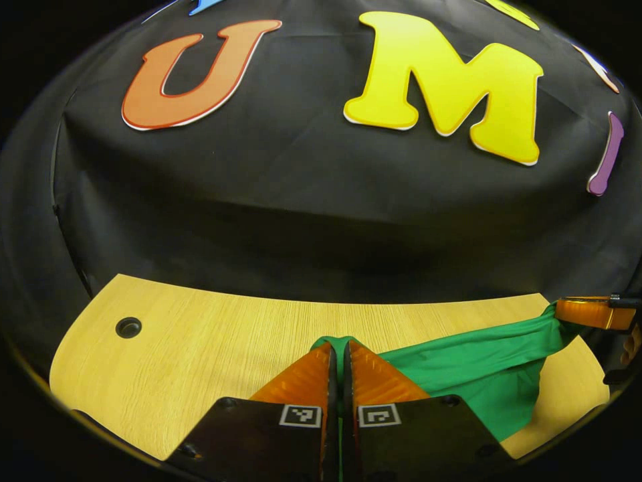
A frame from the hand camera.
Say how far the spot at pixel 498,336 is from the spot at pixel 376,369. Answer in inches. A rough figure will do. approximately 9 inches
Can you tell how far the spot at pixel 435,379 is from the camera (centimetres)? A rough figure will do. approximately 15 centimetres
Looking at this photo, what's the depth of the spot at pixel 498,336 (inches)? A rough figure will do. approximately 7 inches
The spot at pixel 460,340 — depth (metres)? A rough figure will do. approximately 0.19 metres
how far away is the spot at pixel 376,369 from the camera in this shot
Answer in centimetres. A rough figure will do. approximately 8 centimetres
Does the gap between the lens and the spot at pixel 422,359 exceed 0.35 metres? no
